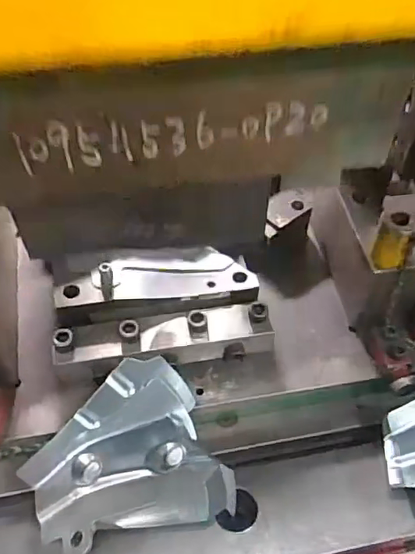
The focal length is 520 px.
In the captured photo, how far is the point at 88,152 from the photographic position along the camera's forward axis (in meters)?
0.395

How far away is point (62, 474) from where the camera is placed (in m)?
0.535

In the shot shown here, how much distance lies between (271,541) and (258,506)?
1.69 inches

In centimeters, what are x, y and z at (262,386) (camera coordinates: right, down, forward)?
(6.8, 13.6, 63.2)

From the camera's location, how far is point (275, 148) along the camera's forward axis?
1.393 ft

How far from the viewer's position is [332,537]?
1.785 ft

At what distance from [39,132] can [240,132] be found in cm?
13.9

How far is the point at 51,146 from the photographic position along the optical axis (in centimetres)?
39.1

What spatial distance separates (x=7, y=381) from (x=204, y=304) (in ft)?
0.818

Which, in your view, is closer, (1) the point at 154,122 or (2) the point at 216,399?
(1) the point at 154,122

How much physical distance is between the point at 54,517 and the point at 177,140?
1.277 ft

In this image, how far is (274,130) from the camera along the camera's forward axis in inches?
16.18

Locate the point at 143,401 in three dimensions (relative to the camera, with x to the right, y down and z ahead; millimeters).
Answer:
(-68, 135, 552)

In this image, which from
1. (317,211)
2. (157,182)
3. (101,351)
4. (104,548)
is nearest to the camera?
(157,182)

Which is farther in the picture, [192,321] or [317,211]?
[317,211]

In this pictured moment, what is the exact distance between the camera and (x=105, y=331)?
0.620m

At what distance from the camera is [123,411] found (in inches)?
21.63

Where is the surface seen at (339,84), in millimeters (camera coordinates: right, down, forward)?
(93, -131, 393)

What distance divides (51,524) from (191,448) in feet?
0.551

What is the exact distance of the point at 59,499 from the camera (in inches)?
20.65

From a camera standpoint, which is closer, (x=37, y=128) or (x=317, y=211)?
(x=37, y=128)

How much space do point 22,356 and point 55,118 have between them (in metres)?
0.354

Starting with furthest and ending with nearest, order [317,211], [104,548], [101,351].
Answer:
1. [317,211]
2. [101,351]
3. [104,548]
